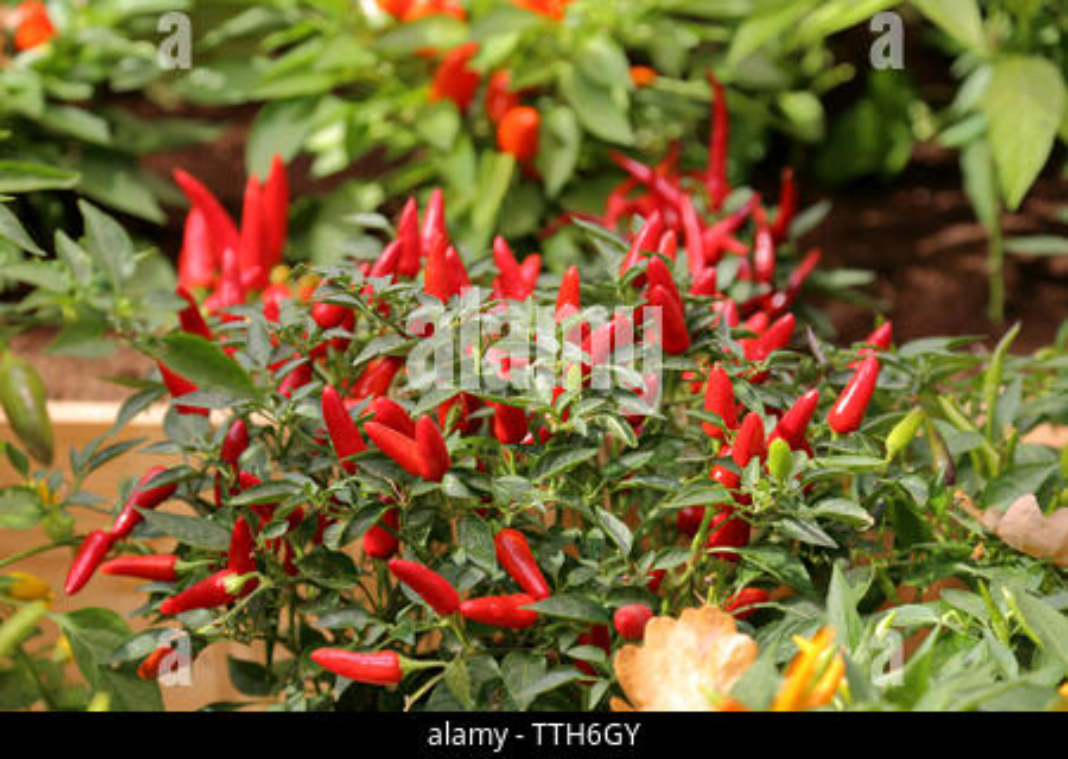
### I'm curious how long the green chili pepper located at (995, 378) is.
around 4.1 cm

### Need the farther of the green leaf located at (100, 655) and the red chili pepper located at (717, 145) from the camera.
It would be the red chili pepper.

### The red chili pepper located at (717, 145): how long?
I'd say 5.8 cm.

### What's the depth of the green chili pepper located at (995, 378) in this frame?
56.7 cm, roughly.

